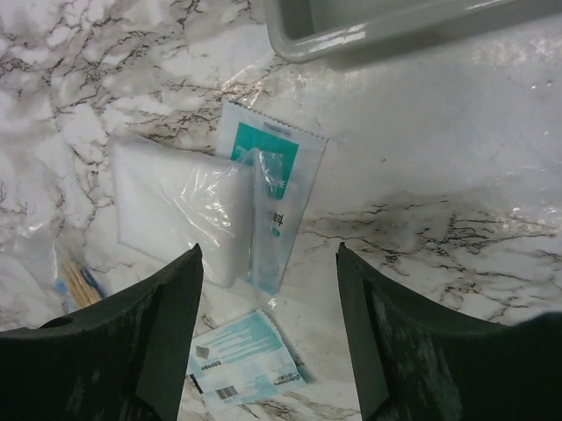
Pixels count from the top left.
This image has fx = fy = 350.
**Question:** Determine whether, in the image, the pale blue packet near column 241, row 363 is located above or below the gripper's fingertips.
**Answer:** below

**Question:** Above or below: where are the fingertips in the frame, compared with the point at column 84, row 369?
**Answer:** above

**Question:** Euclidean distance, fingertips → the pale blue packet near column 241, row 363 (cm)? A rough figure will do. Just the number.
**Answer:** 12

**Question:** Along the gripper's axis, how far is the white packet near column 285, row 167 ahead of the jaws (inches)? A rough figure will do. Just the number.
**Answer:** 2

